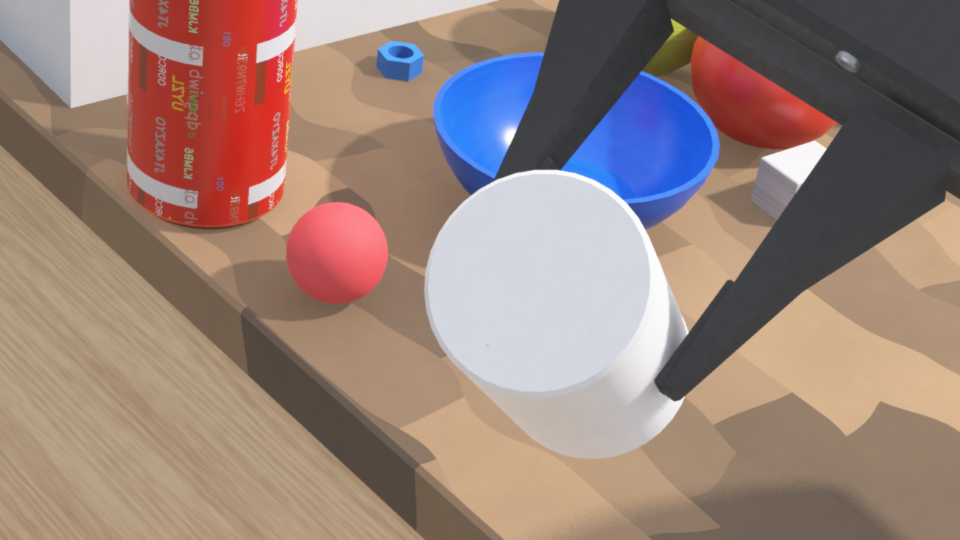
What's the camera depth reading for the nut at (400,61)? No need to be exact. 881 millimeters
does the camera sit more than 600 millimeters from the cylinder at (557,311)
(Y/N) N
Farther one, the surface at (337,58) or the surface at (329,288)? the surface at (337,58)
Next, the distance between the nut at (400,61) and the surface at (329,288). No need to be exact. 198 millimeters
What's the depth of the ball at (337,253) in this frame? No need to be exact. 709 millimeters
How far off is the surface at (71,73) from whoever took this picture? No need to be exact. 821 millimeters
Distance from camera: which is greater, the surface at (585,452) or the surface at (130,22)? the surface at (130,22)
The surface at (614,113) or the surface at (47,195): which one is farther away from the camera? the surface at (47,195)
